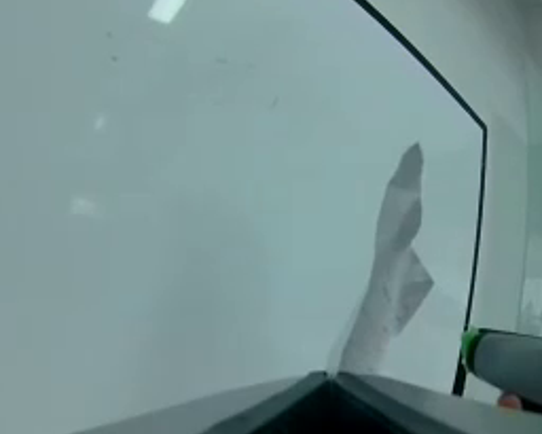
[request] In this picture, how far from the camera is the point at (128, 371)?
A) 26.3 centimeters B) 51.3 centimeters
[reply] A
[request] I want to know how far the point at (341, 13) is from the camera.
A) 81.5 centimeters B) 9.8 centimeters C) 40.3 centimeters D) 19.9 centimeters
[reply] C
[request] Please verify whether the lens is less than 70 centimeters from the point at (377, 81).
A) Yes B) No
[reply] A
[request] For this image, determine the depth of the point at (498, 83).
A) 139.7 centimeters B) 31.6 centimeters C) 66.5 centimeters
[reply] A
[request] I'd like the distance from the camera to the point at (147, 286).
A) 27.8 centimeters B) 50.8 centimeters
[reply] A
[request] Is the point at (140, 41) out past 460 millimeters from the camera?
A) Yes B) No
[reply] B
